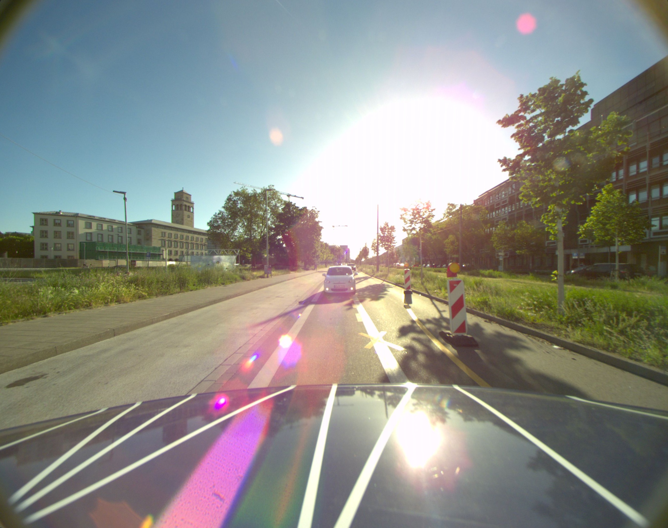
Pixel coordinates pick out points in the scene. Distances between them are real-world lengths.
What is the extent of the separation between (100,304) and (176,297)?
2833 mm

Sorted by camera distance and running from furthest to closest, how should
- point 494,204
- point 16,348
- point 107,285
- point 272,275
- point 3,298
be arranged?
point 494,204
point 272,275
point 107,285
point 3,298
point 16,348

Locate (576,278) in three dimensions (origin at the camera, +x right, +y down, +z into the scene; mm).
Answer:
(17015, 815, 16569)

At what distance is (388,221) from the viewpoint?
85.1ft

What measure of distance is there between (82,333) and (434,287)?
544 inches

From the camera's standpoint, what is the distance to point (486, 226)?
55734 millimetres

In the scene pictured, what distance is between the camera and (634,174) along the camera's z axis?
31.7 meters

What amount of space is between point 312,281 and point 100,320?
53.9ft

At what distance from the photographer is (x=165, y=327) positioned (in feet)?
20.3

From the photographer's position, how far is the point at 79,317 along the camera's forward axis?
6424mm

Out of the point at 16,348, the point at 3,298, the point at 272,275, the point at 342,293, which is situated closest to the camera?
the point at 16,348

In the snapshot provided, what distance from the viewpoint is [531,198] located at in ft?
19.3

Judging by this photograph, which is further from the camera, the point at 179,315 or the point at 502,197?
the point at 502,197

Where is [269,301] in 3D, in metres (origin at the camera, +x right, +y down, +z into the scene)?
(-2.97, 1.57, 10.57)

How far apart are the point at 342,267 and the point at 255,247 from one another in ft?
197

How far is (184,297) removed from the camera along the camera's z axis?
10.3 m

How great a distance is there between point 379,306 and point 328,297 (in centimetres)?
337

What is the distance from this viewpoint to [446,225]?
188 ft

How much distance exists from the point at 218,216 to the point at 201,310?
58378 millimetres

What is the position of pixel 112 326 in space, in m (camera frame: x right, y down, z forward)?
(-5.33, 1.43, 5.61)

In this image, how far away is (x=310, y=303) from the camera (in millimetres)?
10229

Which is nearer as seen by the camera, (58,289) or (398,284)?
(58,289)
